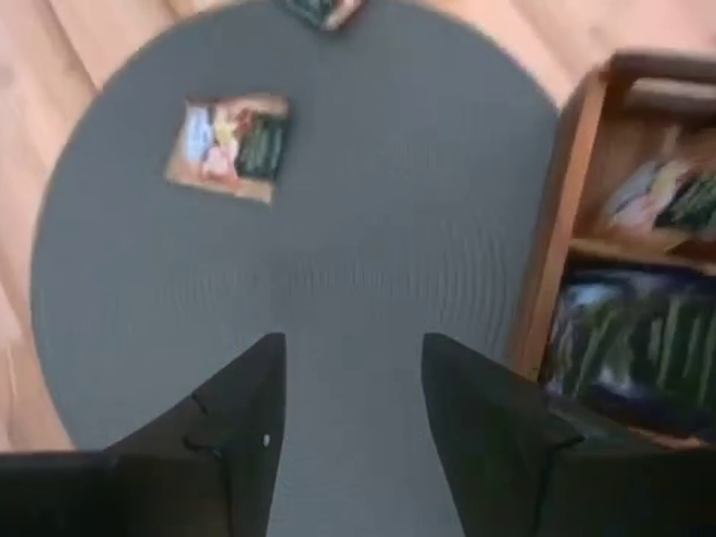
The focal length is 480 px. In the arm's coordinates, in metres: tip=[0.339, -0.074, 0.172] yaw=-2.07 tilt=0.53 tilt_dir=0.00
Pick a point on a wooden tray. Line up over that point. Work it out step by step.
Wooden tray: at (557, 254)
Spot straight below the gripper: (417, 332)
Offset right in the picture ≈ 0.067 m
Offset up in the picture ≈ 0.038 m
Picture right, in the arm's axes = (cos(yaw), sin(yaw)) = (cos(-2.07), sin(-2.07)) = (-0.479, -0.878)
Picture up, in the arm's axes = (-sin(yaw), cos(yaw)) = (0.878, -0.479)
Move = offset right × picture right + offset up × picture up = 0.067 × (-0.479, -0.878) + 0.038 × (0.878, -0.479) = (0.001, -0.077) m
New position = tip + move = (0.339, -0.074) + (0.001, -0.077) = (0.340, -0.151) m
Distance to move = √(0.001² + (-0.077)²) = 0.077 m
Lined up before moving (within 0.02 m)? 0.077 ≥ 0.02, so no
